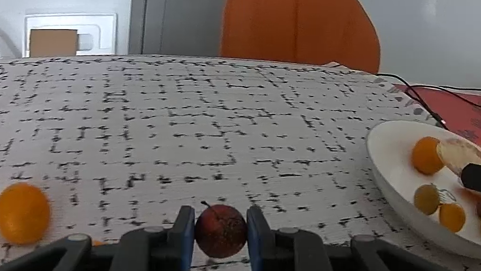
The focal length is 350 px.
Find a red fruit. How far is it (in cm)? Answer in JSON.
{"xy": [221, 226], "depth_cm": 12.9}
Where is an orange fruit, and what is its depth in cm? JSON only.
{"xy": [425, 158], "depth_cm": 32.0}
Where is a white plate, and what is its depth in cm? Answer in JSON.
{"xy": [391, 141], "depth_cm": 33.4}
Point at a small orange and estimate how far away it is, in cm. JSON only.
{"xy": [21, 209], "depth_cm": 18.0}
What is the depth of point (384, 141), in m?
0.33
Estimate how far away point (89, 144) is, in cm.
29.0
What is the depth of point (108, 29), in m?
1.58
